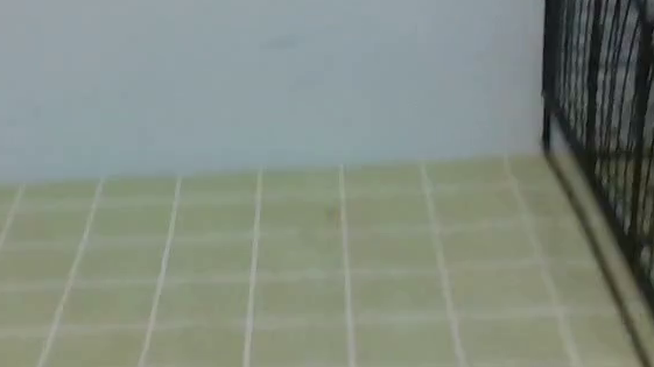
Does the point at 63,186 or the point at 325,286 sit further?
the point at 63,186

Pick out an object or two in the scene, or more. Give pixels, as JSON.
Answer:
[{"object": "rack", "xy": [623, 124]}]

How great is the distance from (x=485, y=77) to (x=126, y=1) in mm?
205

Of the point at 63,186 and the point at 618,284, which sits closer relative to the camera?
the point at 618,284

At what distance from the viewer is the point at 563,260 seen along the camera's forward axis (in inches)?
20.81

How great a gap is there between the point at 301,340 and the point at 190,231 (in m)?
0.117

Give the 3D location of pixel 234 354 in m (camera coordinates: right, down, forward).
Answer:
(-0.042, 0.077, 0.471)

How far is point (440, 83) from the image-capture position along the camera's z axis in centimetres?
60.3

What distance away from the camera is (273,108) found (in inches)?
23.85

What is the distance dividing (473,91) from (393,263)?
0.422ft

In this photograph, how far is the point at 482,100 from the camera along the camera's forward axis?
0.609 m

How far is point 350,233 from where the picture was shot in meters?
0.559

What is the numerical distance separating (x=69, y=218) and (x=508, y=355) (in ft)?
0.855

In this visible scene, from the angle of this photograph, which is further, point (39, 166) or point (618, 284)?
point (39, 166)

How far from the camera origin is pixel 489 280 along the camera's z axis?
20.29 inches

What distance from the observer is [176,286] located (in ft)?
1.711

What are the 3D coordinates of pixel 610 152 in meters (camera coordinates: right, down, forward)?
(0.138, -0.015, 0.528)

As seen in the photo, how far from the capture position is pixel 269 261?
1.763 feet
